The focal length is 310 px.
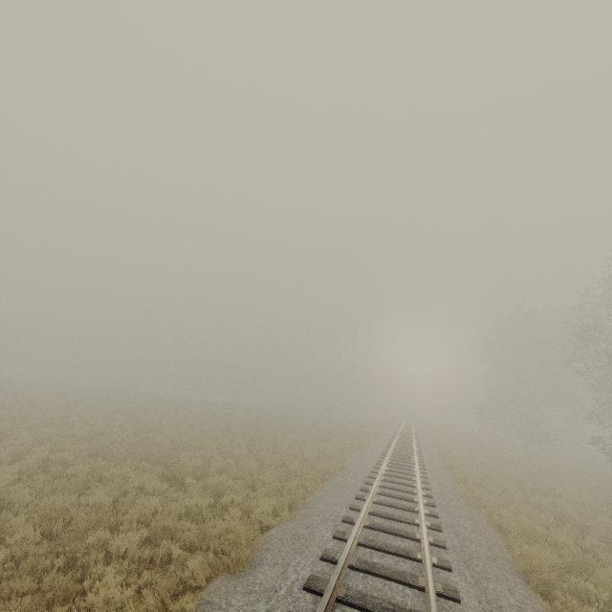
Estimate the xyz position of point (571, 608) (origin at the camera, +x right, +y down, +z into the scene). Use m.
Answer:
(5.24, 5.97, 6.04)

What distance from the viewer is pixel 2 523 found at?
245 inches

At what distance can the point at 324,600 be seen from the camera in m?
4.50

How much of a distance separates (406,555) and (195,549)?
4.72 m

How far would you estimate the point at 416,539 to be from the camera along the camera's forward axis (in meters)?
7.39

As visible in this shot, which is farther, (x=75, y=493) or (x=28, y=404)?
(x=28, y=404)

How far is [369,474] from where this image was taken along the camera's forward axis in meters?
13.2

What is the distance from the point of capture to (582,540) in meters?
9.60

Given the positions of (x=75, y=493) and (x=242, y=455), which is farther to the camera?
(x=242, y=455)

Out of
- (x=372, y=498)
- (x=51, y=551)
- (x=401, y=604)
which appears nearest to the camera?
(x=401, y=604)

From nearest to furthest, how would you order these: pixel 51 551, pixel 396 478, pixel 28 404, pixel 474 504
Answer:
1. pixel 51 551
2. pixel 474 504
3. pixel 396 478
4. pixel 28 404

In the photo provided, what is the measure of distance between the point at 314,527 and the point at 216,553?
2.46 m

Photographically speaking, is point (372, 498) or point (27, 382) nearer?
point (372, 498)

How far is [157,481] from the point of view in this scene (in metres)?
9.18

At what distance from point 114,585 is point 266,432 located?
2026 centimetres

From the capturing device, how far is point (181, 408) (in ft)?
107

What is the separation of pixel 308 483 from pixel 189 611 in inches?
311

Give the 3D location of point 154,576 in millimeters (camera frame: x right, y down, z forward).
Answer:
(-2825, 5035, 5703)

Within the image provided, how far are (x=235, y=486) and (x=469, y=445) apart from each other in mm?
33725

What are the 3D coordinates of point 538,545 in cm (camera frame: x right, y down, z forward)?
(659, 678, 866)

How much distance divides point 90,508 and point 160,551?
3073 millimetres

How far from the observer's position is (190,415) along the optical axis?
1054 inches

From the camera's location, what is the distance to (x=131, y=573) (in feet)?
19.1
